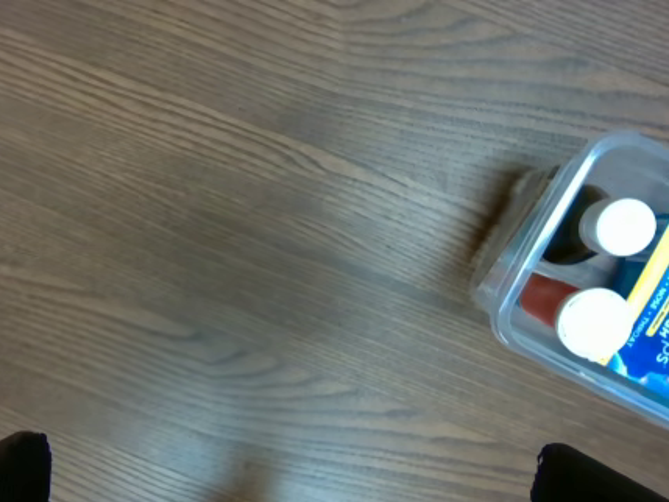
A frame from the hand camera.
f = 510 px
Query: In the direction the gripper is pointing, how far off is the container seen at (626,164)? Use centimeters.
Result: Roughly 21.7 cm ahead of the tips.
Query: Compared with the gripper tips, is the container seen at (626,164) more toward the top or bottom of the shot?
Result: The container seen at (626,164) is closer to the top edge than the gripper tips.
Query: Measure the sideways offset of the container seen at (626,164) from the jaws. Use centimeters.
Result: 19.2 cm right, approximately.
